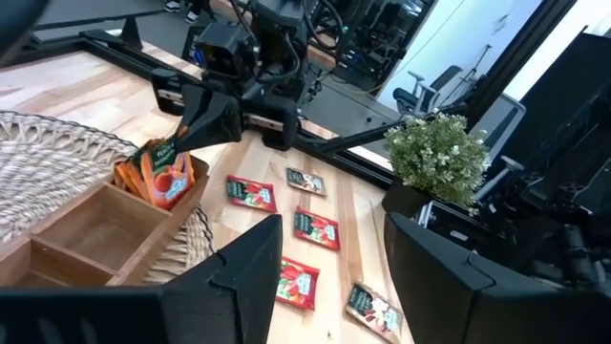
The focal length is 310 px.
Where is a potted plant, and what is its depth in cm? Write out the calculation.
Position in the image: (440, 162)
Endpoints: (392, 162), (487, 168)
Span in the image = √((487 − 392)² + (168 − 162)²) = 95 px
True span ≈ 16.0 cm
Depth = focal length × true span ÷ span in the image = 310 × 16.0 ÷ 95 = 52.2 cm
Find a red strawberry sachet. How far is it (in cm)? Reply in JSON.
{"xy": [296, 291], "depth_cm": 35.6}
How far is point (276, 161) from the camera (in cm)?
58.3
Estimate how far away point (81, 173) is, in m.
0.349
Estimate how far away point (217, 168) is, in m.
0.482
